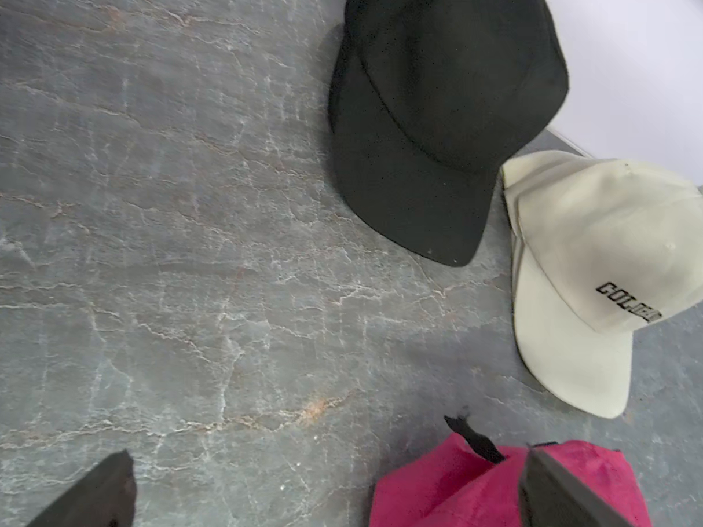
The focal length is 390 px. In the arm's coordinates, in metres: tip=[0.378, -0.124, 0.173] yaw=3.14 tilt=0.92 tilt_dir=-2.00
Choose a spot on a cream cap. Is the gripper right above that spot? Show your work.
Cream cap: pixel (599, 273)
Spot straight below the gripper: (187, 431)
Error right in the image ≈ 0.337 m
Error up in the image ≈ 0.117 m
Image right, in the arm's axes = (cos(yaw), sin(yaw)) = (cos(3.14), sin(3.14)) = (-1.000, 0.002)
Image up, in the arm's axes = (-sin(yaw), cos(yaw)) = (-0.002, -1.000)
Move = error right × image right + error up × image up = 0.337 × (-1.000, 0.002) + 0.117 × (-0.002, -1.000) = (-0.337, -0.116) m
Goal = tip + move = (0.378, -0.124) + (-0.337, -0.116) = (0.041, -0.240) m
Length of the move = √((-0.337)² + (-0.116)²) = 0.356 m
Lined up (within 0.02 m)? 0.356 ≥ 0.02, so no
